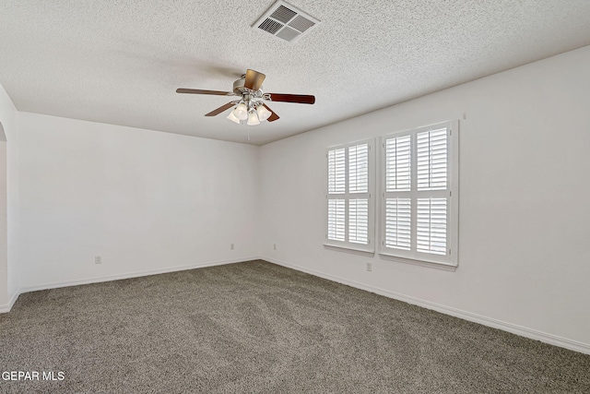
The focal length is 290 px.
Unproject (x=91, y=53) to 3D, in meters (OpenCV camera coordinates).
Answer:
(-1.75, -1.23, 2.52)

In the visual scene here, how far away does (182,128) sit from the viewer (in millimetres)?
5090

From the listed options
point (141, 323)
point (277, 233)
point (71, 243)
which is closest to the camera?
point (141, 323)

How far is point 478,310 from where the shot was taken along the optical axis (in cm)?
304

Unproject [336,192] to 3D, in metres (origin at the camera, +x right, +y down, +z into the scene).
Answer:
(0.67, -0.07, 4.66)

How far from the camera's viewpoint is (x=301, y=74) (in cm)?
294

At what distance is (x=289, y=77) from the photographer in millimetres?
3025

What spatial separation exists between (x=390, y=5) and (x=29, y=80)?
3.58 metres

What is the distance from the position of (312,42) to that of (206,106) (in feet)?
6.58

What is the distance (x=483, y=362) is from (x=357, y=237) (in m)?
2.18

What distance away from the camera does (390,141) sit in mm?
3873

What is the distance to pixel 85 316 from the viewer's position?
3266 millimetres

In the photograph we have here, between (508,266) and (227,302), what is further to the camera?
(227,302)

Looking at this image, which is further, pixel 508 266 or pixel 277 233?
pixel 277 233

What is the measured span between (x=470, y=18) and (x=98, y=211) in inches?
211

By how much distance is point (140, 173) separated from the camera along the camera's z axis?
510cm

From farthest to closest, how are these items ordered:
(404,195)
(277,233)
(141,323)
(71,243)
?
(277,233) > (71,243) > (404,195) > (141,323)

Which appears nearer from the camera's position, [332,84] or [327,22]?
[327,22]

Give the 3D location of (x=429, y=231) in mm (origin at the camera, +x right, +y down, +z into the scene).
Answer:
(1568, 399, 3416)

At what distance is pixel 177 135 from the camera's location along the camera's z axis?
18.1 feet

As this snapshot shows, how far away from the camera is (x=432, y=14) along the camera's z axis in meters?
2.00

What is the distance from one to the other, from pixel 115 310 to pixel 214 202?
9.29 feet

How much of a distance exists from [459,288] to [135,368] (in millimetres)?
3187
